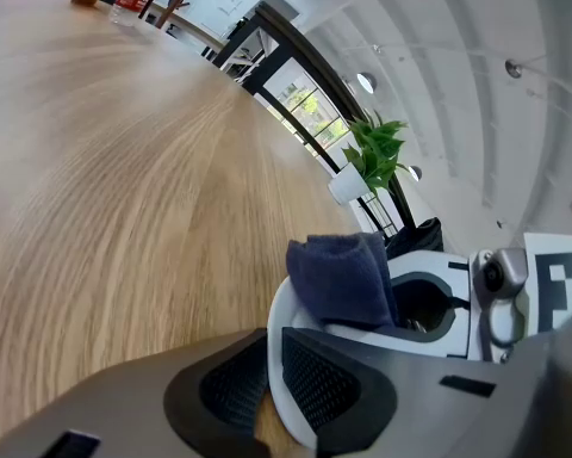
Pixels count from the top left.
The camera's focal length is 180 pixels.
Pixel (114, 192) appears at a camera distance of 0.074 metres.
From the viewpoint, pixel (421, 186) is farther than pixel (154, 135) by approximately 4.626 metres.
Pixel (149, 156) and pixel (322, 227) differ in depth, and the closer of them is pixel (149, 156).
Along the camera's viewing axis, pixel (237, 304) is 0.103 metres out.
Relative to the camera, pixel (185, 290) sits at a depth of 0.082 metres.
Going straight from pixel (421, 186) to pixel (322, 227) covers 6.118 metres.
